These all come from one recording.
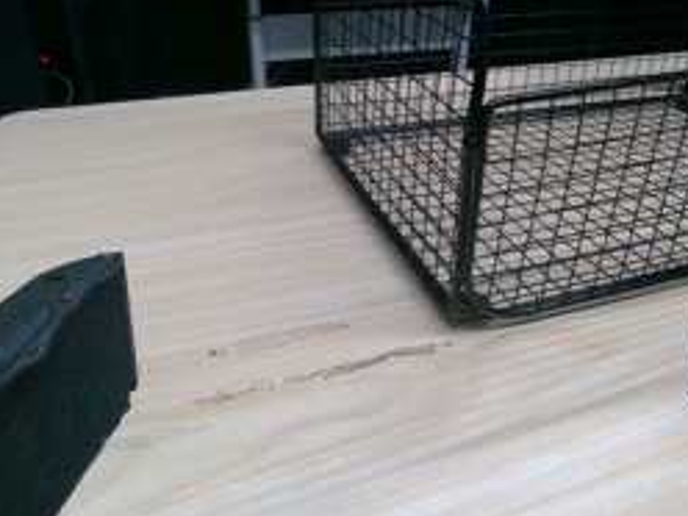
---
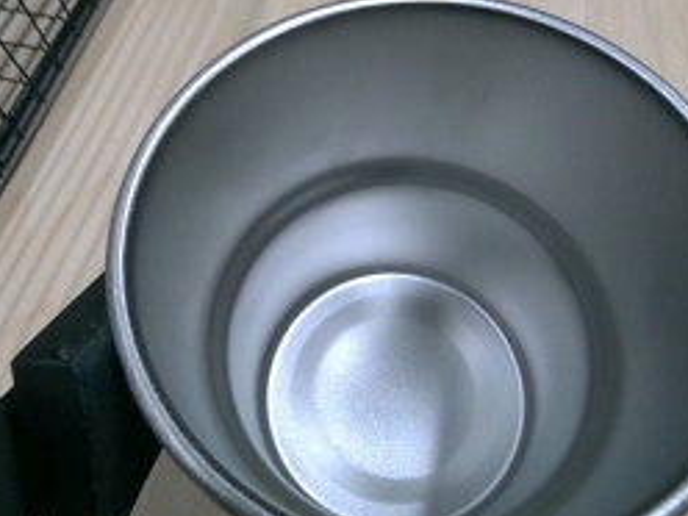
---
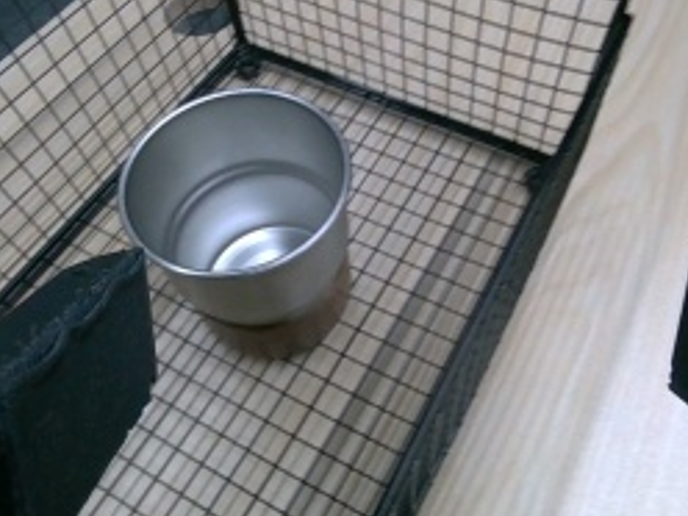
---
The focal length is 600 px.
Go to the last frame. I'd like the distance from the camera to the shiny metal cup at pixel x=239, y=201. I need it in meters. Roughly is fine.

0.27 m.

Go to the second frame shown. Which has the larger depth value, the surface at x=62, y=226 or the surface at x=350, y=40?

The surface at x=62, y=226.

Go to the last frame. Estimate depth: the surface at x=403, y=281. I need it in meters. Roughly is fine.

0.28 m.

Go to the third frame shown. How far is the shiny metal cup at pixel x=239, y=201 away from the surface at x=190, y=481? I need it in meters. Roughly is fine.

0.12 m.

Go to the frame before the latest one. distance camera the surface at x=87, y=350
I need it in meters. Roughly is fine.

0.06 m.

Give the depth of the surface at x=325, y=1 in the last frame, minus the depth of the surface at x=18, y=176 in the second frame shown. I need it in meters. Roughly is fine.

0.21 m.

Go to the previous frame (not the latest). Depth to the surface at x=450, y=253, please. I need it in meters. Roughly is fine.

0.12 m.

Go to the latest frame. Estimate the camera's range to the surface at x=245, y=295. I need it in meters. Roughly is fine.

0.19 m.

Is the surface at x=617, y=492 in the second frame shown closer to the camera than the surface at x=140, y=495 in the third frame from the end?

Yes.

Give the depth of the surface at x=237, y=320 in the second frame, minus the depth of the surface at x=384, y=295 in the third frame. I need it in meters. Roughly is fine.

-0.18 m.

